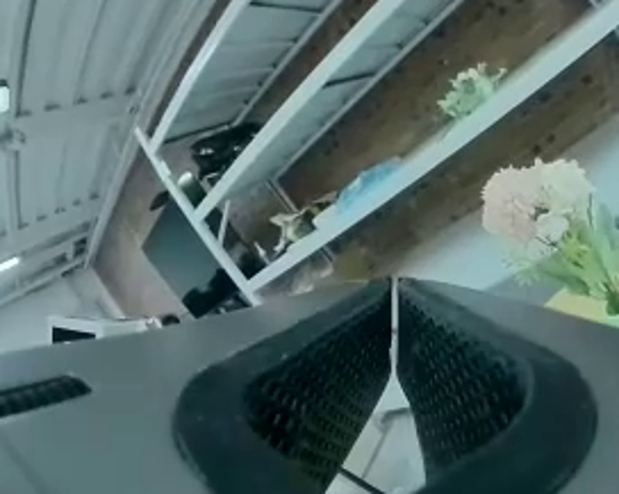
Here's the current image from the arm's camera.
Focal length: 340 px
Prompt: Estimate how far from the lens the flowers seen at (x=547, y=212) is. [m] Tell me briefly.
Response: The depth is 0.26 m.

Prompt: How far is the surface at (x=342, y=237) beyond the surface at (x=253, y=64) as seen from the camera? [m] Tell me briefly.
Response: Around 0.57 m deeper.

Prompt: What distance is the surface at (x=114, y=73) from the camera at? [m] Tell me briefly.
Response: It's roughly 2.49 m from the lens.

